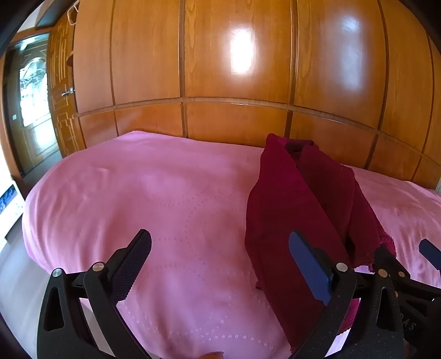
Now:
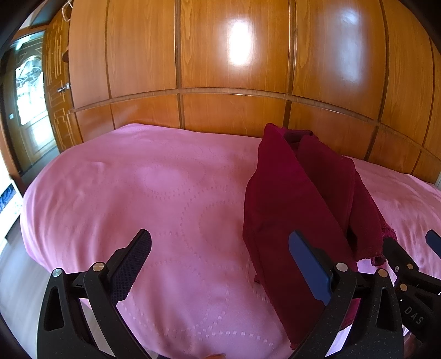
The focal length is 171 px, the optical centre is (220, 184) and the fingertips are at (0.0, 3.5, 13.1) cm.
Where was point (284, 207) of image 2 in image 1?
[284, 217]
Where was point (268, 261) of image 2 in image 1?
[269, 268]
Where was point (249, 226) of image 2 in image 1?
[251, 233]
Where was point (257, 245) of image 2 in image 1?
[258, 253]
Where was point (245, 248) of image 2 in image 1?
[247, 256]
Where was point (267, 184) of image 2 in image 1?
[268, 195]
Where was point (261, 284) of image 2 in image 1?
[263, 290]
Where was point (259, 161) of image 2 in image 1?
[261, 170]
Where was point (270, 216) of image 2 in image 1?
[271, 225]
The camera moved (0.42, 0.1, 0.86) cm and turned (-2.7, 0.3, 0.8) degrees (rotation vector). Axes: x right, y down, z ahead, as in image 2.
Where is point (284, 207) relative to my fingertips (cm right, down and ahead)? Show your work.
In image 1: (284, 217)
Lens distortion: small
Corrected for the turn = (284, 217) rotated by (2.7, -0.3, -0.8) degrees = (283, 208)
Parallax in x = 283 - 284 = -1 px, too small to triangulate
Estimated depth ≈ 21.2 cm
Right of the camera ≈ 8.4 cm
Down from the camera ≈ 3.0 cm
Offset = (right, down, depth) - fingertips = (8.4, 3.0, 21.2) - (0.0, 3.5, 13.1) = (8.4, -0.5, 8.1) cm
Between the fingers? no
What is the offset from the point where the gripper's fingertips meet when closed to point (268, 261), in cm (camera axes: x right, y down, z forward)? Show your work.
In image 1: (269, 268)
Lens distortion: too large to triangulate
Estimated depth ≈ 17.2 cm
Right of the camera ≈ 5.4 cm
Down from the camera ≈ 8.6 cm
Offset = (right, down, depth) - fingertips = (5.4, 8.6, 17.2) - (0.0, 3.5, 13.1) = (5.4, 5.1, 4.1) cm
Between the fingers? no
